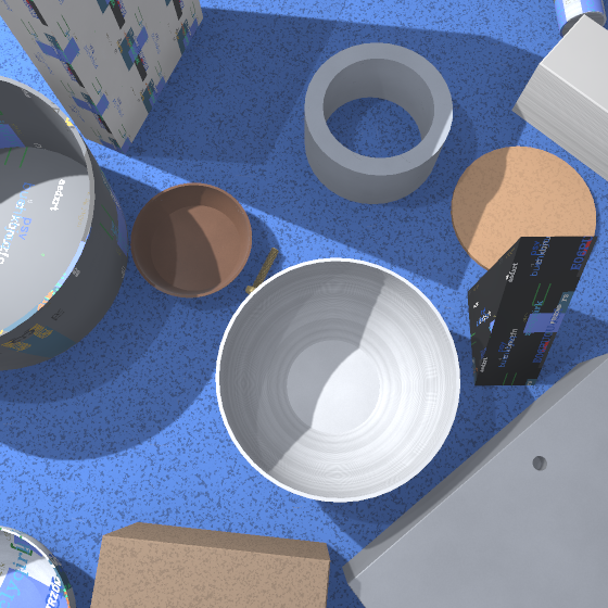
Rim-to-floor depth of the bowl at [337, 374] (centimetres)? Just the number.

6.1

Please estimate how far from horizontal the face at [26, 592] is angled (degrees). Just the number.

0

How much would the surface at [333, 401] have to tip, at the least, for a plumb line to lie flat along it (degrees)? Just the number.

90

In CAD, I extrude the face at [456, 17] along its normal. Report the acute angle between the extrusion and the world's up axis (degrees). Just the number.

0

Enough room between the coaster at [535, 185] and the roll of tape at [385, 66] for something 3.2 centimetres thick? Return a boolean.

false

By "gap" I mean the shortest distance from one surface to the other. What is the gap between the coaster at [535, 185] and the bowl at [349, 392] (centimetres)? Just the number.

7.8

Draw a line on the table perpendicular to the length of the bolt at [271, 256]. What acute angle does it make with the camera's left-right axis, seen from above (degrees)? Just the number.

26

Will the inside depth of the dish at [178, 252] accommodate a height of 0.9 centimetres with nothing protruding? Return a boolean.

true

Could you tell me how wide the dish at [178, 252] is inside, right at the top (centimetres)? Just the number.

8.0

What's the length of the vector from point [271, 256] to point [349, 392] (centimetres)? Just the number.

10.9

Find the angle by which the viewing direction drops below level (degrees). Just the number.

76

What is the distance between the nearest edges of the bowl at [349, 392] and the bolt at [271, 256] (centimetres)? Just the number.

2.8

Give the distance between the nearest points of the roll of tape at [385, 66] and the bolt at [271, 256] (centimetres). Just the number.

6.2

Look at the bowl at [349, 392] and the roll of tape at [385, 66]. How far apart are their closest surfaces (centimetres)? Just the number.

6.6

